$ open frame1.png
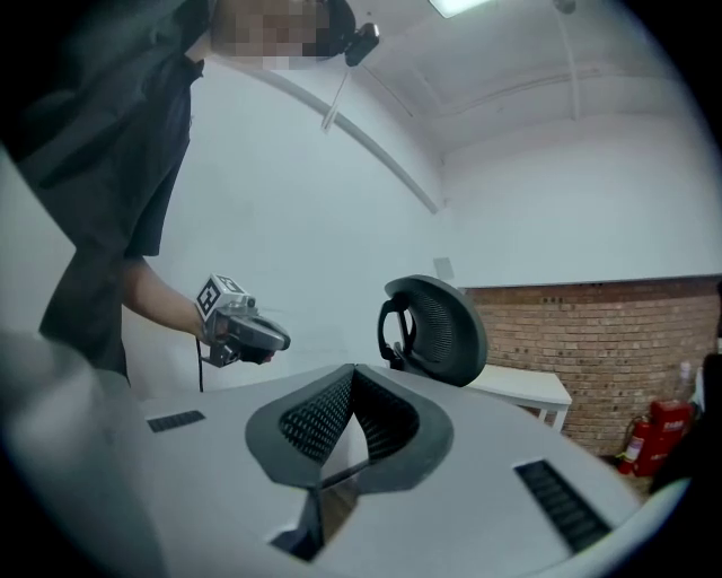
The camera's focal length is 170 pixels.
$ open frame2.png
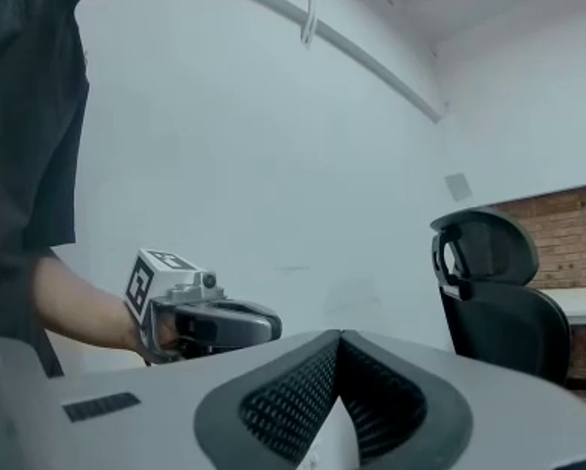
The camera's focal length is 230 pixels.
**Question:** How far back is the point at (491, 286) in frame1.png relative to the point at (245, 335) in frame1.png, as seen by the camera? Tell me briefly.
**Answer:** My estimate is 102.4 cm.

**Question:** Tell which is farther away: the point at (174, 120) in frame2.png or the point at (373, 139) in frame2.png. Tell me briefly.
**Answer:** Probably the point at (373, 139) in frame2.png.

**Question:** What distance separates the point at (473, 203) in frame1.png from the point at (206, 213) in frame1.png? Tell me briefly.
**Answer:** 203.7 cm or so.

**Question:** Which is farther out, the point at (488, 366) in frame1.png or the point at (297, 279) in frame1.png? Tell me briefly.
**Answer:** The point at (488, 366) in frame1.png is further away.

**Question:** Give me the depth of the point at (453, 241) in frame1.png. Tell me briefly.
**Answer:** 153.3 cm, roughly.

